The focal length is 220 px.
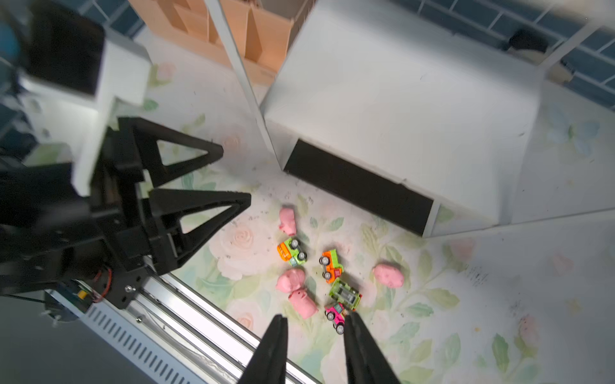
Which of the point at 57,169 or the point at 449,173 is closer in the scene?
the point at 57,169

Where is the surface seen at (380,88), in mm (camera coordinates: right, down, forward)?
(88, -127, 267)

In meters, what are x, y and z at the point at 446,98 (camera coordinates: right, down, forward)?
(0.167, -0.114, 0.264)

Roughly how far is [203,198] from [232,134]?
294 mm

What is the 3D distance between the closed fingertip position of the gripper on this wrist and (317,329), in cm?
31.1

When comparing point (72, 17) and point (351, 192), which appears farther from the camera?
point (351, 192)

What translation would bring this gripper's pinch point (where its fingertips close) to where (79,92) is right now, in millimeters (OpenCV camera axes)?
(-128, -105, 24)

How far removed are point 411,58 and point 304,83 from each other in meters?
0.14

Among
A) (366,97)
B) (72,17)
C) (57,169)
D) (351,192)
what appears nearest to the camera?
(72,17)

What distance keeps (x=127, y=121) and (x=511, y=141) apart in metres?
0.39

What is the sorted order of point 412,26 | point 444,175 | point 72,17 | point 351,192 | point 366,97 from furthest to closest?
point 351,192
point 412,26
point 366,97
point 444,175
point 72,17

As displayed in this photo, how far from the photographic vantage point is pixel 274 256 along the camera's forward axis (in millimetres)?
390

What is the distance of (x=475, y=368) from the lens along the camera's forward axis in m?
0.35

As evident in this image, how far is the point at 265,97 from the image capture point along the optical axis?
0.26m

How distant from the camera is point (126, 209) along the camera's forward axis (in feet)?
0.52

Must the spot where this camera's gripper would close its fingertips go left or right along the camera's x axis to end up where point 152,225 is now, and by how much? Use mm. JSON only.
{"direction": "left", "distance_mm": 120}

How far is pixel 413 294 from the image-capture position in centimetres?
37.7

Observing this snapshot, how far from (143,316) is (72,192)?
0.32m

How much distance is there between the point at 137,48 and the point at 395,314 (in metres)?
0.44

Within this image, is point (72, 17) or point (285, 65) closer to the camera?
point (72, 17)

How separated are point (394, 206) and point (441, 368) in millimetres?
256

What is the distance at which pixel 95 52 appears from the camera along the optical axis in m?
0.12

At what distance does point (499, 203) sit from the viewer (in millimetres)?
233

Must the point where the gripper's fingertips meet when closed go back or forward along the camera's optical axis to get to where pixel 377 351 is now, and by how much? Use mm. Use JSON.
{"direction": "back", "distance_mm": 24}

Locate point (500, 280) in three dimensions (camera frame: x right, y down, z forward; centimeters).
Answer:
(34.0, 13.7, 38.3)

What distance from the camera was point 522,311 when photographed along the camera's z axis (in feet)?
1.22

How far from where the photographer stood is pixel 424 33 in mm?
287
